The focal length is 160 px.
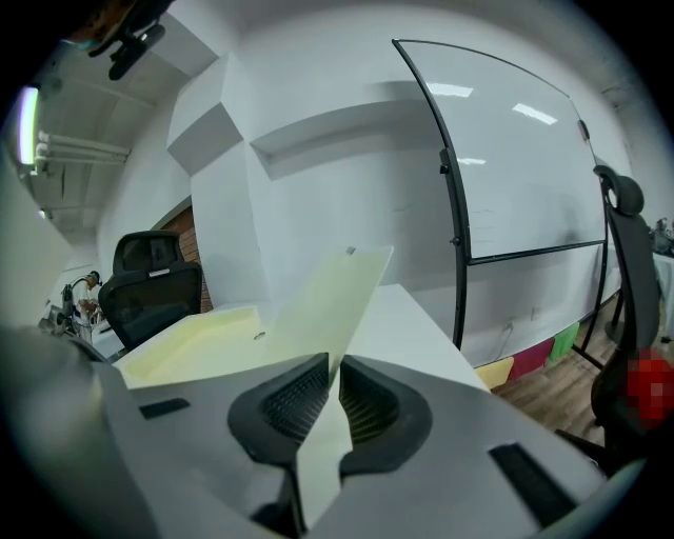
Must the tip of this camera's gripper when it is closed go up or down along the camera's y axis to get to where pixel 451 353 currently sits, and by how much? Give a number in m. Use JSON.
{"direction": "down", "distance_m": 0.061}

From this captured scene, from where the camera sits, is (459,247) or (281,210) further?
(281,210)

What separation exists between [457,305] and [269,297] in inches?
26.37

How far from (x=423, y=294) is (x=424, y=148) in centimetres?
67.6

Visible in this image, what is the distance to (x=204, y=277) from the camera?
2.206ft

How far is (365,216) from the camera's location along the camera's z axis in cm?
66.2

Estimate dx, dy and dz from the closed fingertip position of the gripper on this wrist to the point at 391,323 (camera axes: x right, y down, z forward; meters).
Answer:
(0.116, 0.049, 0.195)

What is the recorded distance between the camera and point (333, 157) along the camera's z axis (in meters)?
0.629

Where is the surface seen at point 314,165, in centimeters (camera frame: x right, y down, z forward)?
(-10.8, -50.2, 65.0)

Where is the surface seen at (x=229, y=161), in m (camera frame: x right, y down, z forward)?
(-0.481, -0.496, 0.533)

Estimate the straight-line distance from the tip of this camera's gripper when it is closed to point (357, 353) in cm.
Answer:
15.3

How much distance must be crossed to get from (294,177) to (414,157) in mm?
563

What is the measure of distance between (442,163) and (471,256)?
0.868 ft

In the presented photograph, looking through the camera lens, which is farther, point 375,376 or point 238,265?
point 238,265

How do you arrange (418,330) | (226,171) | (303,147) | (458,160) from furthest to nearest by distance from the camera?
(303,147) → (226,171) → (458,160) → (418,330)

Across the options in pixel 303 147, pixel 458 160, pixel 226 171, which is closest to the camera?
pixel 458 160

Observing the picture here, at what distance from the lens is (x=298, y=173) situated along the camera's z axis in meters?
0.669

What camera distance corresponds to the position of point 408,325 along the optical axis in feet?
0.920

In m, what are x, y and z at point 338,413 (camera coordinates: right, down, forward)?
(0.001, 0.150, 0.136)

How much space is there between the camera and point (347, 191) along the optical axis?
0.652 metres

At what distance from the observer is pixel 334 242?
708 millimetres

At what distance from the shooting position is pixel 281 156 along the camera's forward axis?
2.173 ft

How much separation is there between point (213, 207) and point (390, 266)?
2.821ft

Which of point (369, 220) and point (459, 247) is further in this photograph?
point (369, 220)

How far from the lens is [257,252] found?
588mm

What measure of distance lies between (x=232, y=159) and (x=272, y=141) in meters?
0.197

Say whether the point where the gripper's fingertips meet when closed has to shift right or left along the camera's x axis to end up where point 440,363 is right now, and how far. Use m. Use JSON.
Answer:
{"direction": "right", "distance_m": 0.143}
